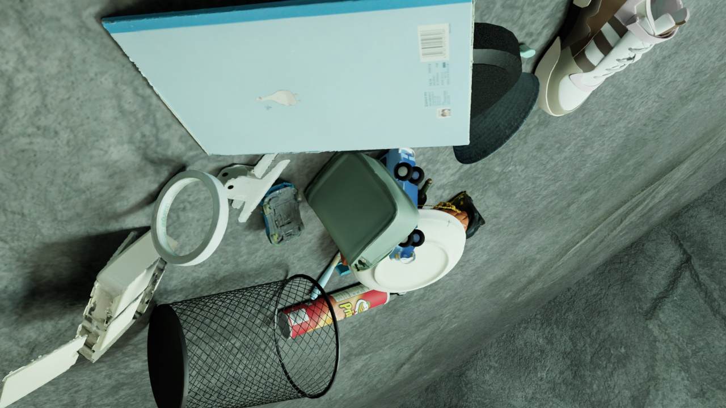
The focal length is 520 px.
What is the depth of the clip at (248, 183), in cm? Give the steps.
Edge pixels: (287, 159), (241, 222)
True size across the line of sight ~ 8.4 cm
Size in pixels = sqrt((287 - 241)**2 + (222 - 159)**2) = 78 px
Depth = focal length * true size / size in pixels = 520 * 8.4 / 78 = 56.0 cm
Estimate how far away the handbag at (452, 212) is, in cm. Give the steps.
Edge pixels: (340, 255), (469, 218)
True size across the line of sight ~ 20.4 cm
Size in pixels = sqrt((469 - 340)**2 + (255 - 218)**2) = 134 px
Depth = focal length * true size / size in pixels = 520 * 20.4 / 134 = 79.2 cm
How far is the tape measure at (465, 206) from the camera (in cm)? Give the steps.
Edge pixels: (456, 194), (476, 232)
True size across the line of sight ~ 7.5 cm
Size in pixels = sqrt((476 - 456)**2 + (232 - 194)**2) = 43 px
Depth = focal length * true size / size in pixels = 520 * 7.5 / 43 = 90.7 cm
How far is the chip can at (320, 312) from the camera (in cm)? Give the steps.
Edge pixels: (281, 334), (389, 293)
True size across the line of sight ~ 21.3 cm
Size in pixels = sqrt((389 - 281)**2 + (334 - 293)**2) = 116 px
Depth = focal length * true size / size in pixels = 520 * 21.3 / 116 = 95.5 cm
